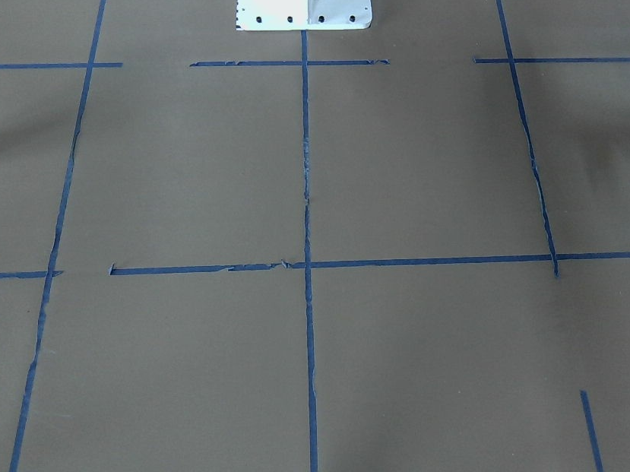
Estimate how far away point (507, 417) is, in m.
0.754
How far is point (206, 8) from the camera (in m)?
1.038
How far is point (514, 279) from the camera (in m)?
0.841
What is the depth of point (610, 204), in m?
0.903
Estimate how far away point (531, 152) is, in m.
0.943
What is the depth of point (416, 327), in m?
0.807
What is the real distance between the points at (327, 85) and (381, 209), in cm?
26.8
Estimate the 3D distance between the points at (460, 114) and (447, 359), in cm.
44.1
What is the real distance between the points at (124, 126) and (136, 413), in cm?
47.8
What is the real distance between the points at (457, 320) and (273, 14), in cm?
66.8
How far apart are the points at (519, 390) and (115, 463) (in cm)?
57.6
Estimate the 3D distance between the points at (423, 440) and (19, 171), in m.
0.777
